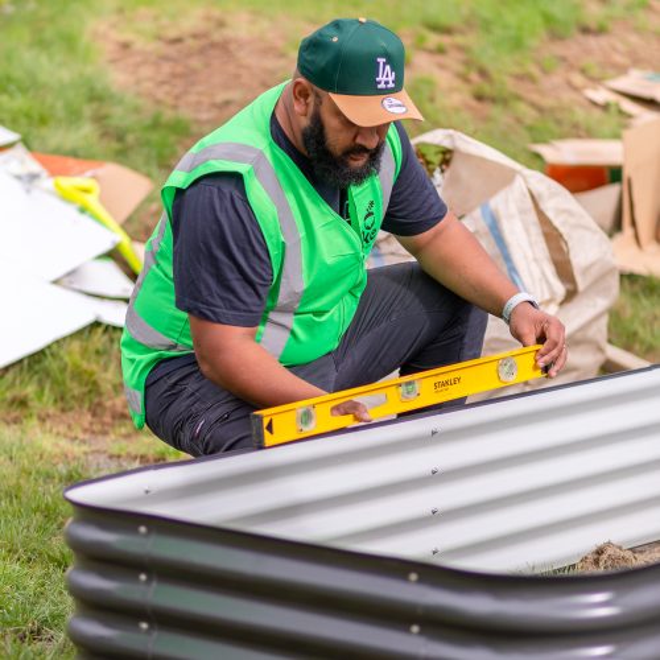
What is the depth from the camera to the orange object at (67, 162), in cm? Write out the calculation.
Opposite edges: (32, 155), (105, 164)
Actual size across the view: about 34.6 cm
Size in the image = sqrt((105 - 32)^2 + (164 - 155)^2) = 74 px
Focal length: about 2410 px
Distance from the camera = focal length * actual size / size in the image = 2410 * 34.6 / 74 = 1126.8 cm
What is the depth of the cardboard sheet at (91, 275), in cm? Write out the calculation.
Opposite edges: (58, 279), (131, 293)
Actual size across the view: about 31.5 cm
Size in the image = sqrt((131 - 58)^2 + (293 - 279)^2) = 74 px
Distance from the camera = focal length * actual size / size in the image = 2410 * 31.5 / 74 = 1025.9 cm
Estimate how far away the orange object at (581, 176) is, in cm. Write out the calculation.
Opposite edges: (546, 174), (609, 177)
Actual size across the view: about 30.7 cm
Size in the image = sqrt((609 - 546)^2 + (177 - 174)^2) = 63 px
Distance from the camera = focal length * actual size / size in the image = 2410 * 30.7 / 63 = 1174.4 cm
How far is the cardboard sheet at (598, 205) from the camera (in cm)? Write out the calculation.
Opposite edges: (609, 183), (609, 235)
Actual size across the view: about 24.1 cm
Size in the image = 235 - 183 = 52 px
Distance from the camera = focal length * actual size / size in the image = 2410 * 24.1 / 52 = 1116.9 cm
